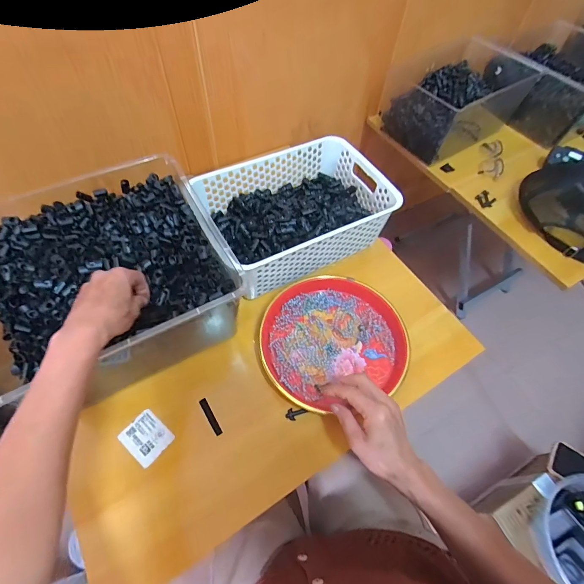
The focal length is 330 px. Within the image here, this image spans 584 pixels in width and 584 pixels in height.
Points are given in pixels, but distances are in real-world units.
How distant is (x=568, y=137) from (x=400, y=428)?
97.6cm

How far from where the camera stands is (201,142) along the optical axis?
0.67m

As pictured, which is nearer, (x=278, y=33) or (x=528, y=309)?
(x=278, y=33)

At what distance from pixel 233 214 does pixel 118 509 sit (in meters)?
0.47

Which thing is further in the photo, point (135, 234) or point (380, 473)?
point (135, 234)

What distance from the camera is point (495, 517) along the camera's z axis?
69.9 cm

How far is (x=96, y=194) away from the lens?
0.51 m

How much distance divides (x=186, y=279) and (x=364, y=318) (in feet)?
0.94

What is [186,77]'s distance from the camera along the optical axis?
56.5 cm

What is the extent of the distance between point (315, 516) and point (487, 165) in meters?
0.80

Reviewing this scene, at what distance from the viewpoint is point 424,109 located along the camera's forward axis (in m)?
0.74

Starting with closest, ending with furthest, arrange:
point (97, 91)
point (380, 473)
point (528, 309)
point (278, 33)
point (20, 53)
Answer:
point (380, 473) → point (20, 53) → point (97, 91) → point (278, 33) → point (528, 309)

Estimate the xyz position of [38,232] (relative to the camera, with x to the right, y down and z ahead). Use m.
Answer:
(-0.363, -0.085, 0.477)

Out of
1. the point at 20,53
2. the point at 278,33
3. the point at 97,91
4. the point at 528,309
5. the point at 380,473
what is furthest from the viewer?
the point at 528,309

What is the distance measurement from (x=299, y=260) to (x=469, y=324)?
1.15 metres

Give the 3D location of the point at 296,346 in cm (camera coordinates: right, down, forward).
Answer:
(0.7, 8.3, 51.2)

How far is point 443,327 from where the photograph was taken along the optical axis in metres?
0.56

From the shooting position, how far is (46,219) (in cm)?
48.3

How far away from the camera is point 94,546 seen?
377 millimetres

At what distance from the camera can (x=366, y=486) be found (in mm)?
461

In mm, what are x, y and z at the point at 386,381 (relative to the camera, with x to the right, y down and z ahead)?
(139, 133, 492)

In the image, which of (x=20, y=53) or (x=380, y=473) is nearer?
(x=380, y=473)

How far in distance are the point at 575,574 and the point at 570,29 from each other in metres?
1.35
